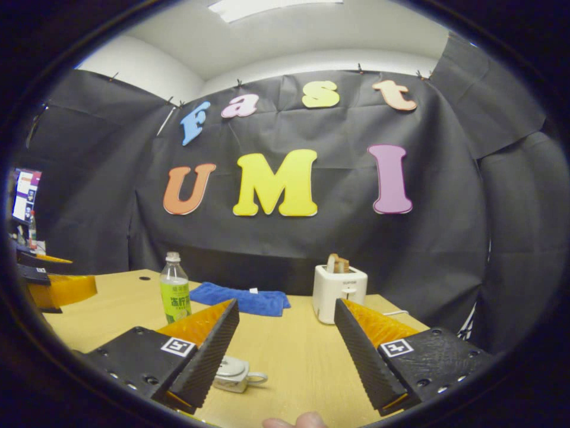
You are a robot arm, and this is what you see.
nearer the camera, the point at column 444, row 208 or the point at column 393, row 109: the point at column 444, row 208
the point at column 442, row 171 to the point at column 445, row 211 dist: 19.2 centimetres
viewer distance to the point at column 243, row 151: 86.3 centimetres
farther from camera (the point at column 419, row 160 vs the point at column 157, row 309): the point at column 419, row 160
